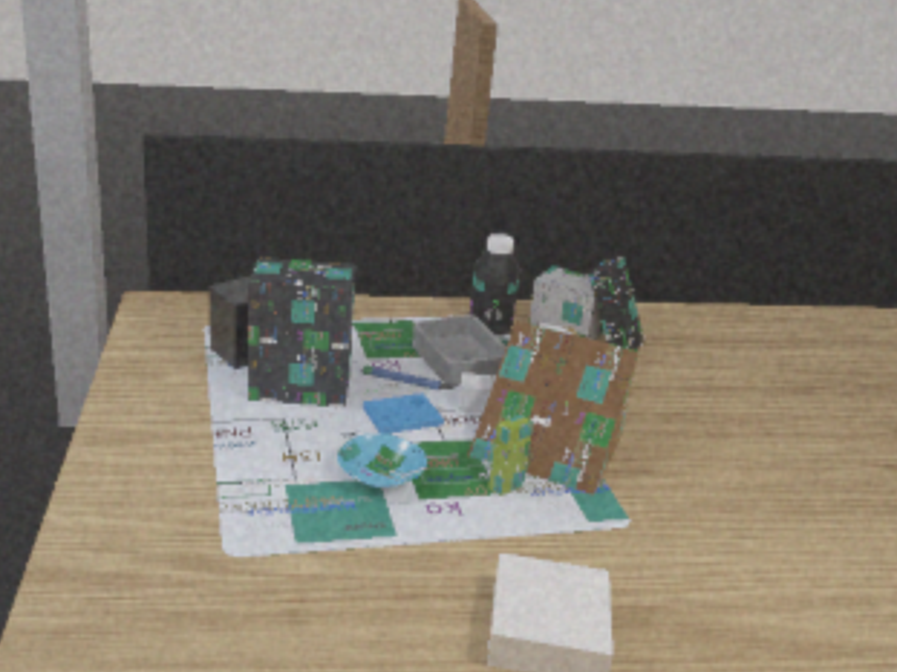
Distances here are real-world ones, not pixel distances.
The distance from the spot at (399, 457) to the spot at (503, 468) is 105 mm.
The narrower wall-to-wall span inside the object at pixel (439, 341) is 72 mm.
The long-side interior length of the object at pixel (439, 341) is 98 mm.
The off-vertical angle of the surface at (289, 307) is 0°.
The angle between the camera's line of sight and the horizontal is 27°.
